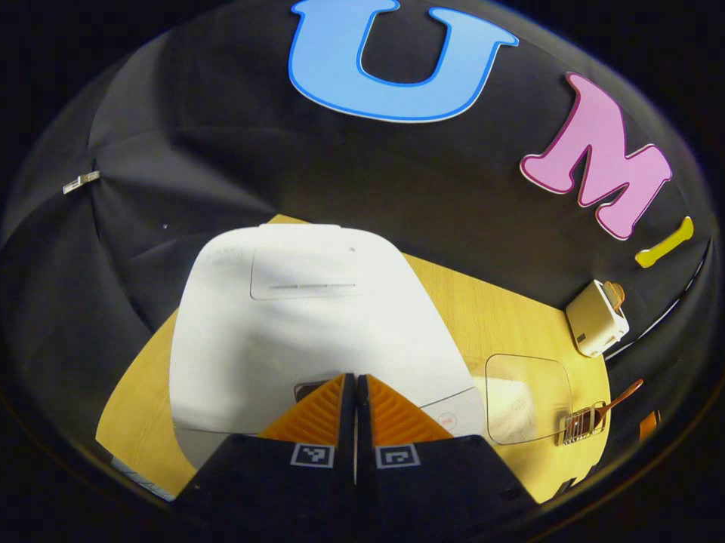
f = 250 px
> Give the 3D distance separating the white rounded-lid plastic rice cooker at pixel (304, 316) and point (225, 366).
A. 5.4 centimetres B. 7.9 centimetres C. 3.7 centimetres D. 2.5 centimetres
B
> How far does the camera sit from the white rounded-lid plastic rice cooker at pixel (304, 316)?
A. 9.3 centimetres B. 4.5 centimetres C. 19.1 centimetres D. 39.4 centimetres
C
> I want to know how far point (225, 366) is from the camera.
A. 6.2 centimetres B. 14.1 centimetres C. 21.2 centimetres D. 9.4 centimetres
B
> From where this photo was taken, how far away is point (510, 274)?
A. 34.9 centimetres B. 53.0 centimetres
B
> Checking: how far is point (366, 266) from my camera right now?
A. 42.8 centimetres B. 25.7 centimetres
B
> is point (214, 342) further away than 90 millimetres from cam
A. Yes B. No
A
